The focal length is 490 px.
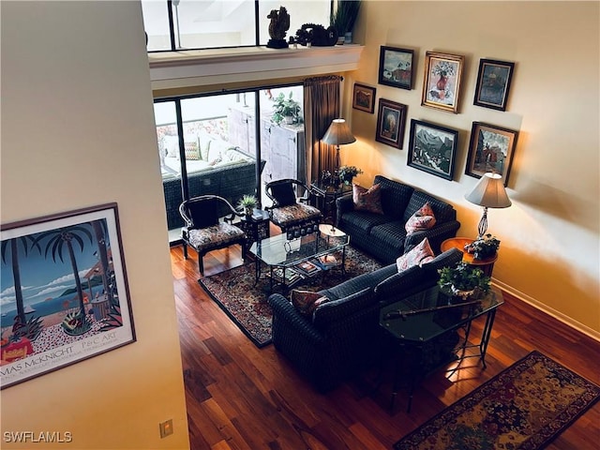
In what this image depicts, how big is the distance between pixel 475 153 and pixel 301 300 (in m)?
3.12

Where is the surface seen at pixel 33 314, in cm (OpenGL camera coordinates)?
(-141, -47, -258)

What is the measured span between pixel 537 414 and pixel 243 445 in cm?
267

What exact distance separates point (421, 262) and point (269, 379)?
6.54ft

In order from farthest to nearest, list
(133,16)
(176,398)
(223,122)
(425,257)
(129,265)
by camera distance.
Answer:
1. (223,122)
2. (425,257)
3. (176,398)
4. (129,265)
5. (133,16)

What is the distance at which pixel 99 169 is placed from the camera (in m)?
2.52

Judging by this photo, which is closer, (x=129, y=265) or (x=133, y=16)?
(x=133, y=16)

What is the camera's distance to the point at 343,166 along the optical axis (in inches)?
329

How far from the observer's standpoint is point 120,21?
229 cm

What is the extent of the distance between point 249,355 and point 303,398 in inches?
31.8

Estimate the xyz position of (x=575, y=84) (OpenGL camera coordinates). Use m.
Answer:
(2.83, 1.44, -5.04)

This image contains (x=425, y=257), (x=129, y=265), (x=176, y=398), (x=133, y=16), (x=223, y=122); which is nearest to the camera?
(x=133, y=16)

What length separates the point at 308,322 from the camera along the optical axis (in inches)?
181

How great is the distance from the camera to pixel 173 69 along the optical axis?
233 inches

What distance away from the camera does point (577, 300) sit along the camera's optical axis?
550cm

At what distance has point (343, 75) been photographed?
7812mm

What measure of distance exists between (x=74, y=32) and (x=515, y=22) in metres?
4.88

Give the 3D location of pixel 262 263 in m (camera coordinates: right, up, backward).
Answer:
(-0.52, -0.54, -6.77)

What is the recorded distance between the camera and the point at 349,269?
264 inches

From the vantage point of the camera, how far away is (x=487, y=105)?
19.3 ft

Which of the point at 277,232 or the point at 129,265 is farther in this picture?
the point at 277,232

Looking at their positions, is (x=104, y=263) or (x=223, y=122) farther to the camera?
(x=223, y=122)

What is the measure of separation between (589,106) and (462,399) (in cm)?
320
